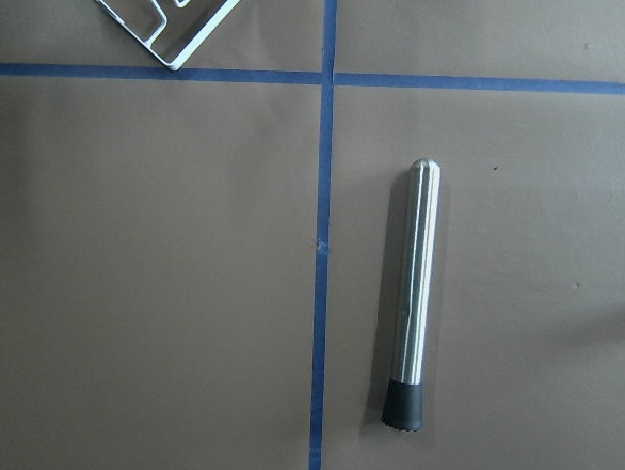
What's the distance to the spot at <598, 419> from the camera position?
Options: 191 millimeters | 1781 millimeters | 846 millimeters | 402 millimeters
402 millimeters

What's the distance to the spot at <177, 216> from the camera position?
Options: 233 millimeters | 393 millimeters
393 millimeters

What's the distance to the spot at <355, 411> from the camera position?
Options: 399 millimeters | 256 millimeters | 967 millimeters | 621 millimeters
399 millimeters

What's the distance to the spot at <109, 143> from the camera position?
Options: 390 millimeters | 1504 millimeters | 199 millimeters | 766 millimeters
390 millimeters

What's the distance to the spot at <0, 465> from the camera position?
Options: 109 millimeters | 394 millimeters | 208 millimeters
394 millimeters

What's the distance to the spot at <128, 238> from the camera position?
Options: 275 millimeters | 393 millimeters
393 millimeters

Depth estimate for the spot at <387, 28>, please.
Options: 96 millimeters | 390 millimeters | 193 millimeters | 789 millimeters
390 millimeters

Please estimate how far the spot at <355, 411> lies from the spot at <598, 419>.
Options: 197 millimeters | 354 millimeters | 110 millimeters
197 millimeters

